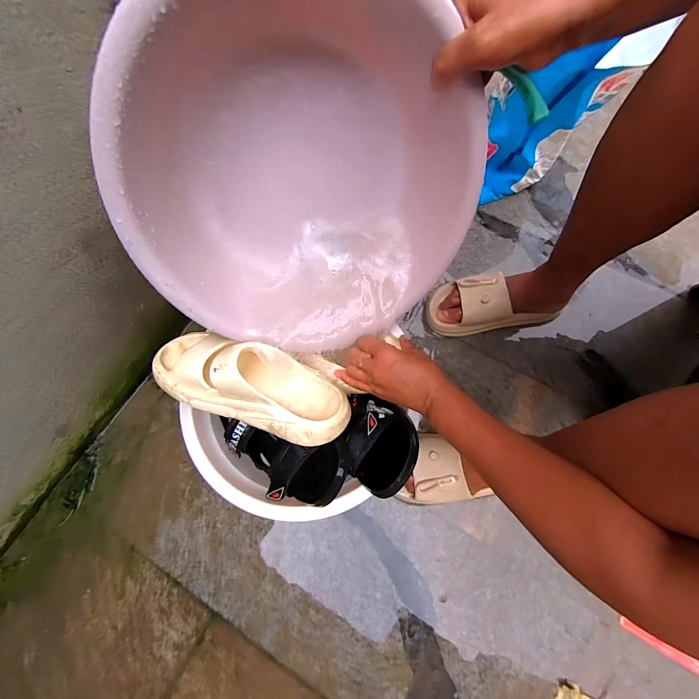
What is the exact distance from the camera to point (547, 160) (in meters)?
0.65

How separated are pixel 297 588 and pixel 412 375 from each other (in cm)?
39.5

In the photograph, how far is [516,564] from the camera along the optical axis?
0.51 meters

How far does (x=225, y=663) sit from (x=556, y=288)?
0.78m

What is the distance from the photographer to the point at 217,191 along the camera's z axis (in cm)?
41.4

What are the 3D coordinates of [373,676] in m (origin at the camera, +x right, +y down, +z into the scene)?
(0.035, 0.479, 0.471)

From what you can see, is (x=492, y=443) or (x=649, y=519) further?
(x=492, y=443)

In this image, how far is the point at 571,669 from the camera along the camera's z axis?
46.7 centimetres

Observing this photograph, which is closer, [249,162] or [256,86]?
[256,86]

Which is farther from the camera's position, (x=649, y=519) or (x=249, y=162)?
(x=249, y=162)

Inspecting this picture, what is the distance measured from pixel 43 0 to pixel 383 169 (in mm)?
356

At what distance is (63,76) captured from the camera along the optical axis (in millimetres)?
306

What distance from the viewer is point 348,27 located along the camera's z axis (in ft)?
1.08

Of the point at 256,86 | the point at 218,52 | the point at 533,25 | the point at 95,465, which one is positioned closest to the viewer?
the point at 533,25

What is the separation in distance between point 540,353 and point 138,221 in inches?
25.97

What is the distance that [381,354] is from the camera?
414mm

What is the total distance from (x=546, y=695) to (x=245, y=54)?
905 mm

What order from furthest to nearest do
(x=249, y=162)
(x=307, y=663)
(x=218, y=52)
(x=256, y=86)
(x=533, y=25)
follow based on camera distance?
(x=307, y=663), (x=249, y=162), (x=256, y=86), (x=218, y=52), (x=533, y=25)

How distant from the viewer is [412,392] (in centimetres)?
40.3

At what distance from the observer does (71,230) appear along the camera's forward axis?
37.6 centimetres

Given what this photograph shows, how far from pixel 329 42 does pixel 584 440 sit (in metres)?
0.48

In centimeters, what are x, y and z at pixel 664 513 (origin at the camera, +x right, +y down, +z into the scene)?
(21.7, 11.3, 22.1)

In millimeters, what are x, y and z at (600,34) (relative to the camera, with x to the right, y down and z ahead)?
(201, -253, 258)
